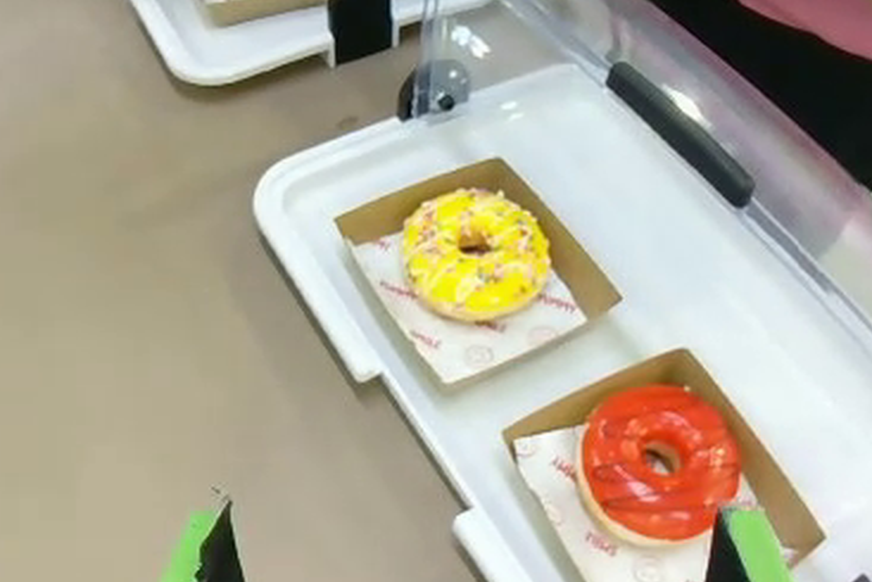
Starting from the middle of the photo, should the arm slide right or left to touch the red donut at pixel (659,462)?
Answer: right
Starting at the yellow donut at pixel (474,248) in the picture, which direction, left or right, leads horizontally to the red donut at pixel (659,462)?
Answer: right
